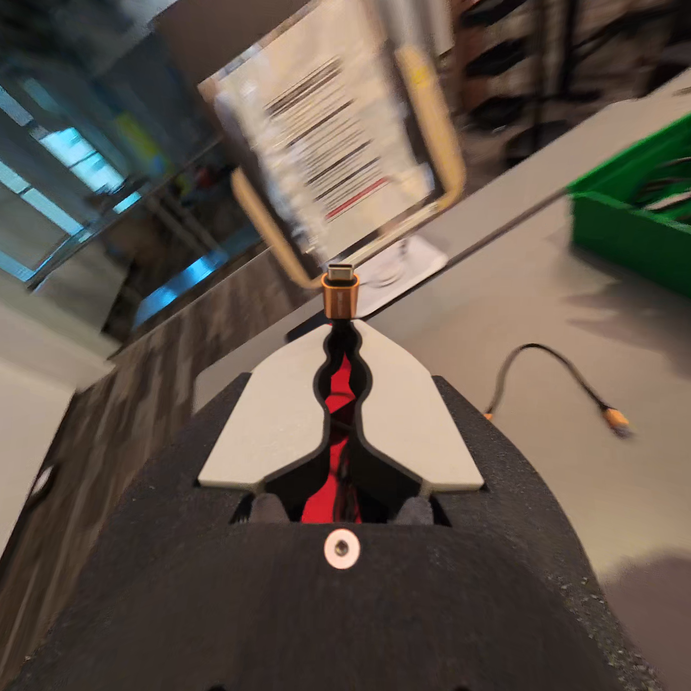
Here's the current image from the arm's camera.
Prompt: How far does the surface at <47, 422> lie from the point of view of this shot? Reply in plain English.
Response: In camera coordinates, the surface at <47, 422> has a depth of 2.47 metres.

Prompt: Roughly how much farther back than the surface at <10, 144> is the surface at <156, 112>? Reply in plain English.
Response: Subtracting the depth of the surface at <10, 144> from that of the surface at <156, 112> gives 0.65 metres.

Prompt: Which sits further from the lens, the copper plug at <613, 424> or the surface at <636, 234>? Reply in plain English.
Response: Comparing the copper plug at <613, 424> and the surface at <636, 234>, the more distant object is the surface at <636, 234>.

Prompt: Tell me how far into the scene the surface at <177, 458> sits, measured from the camera. Reply in plain English.
Response: The z-distance from the camera to the surface at <177, 458> is 0.07 metres.

Prompt: Who's closer to the camera, the surface at <72, 148> or the surface at <8, 474>? Reply in plain English.
Response: Depth-wise, of the surface at <72, 148> and the surface at <8, 474>, the nearer is the surface at <8, 474>.

Prompt: What's the distance between the surface at <177, 458> and the surface at <47, 422>? Reply in plain English.
Response: The vector from the surface at <177, 458> to the surface at <47, 422> has a length of 3.52 metres.

